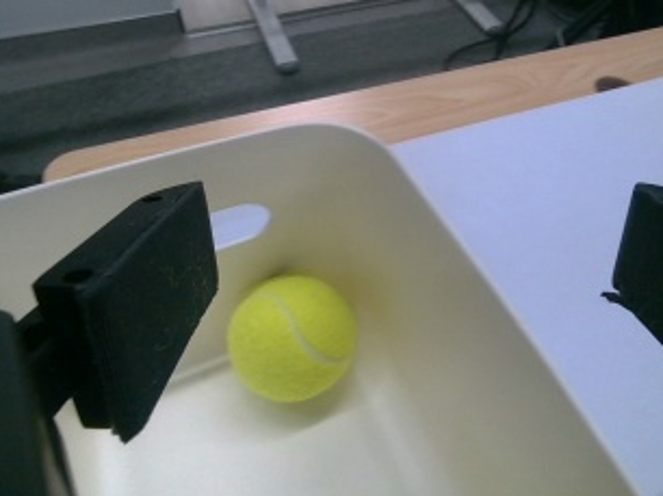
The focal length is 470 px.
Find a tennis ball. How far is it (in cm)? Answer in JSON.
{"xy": [291, 332], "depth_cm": 23.3}
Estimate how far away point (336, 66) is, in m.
1.57
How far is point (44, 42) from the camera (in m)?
1.49
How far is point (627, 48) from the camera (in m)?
0.56
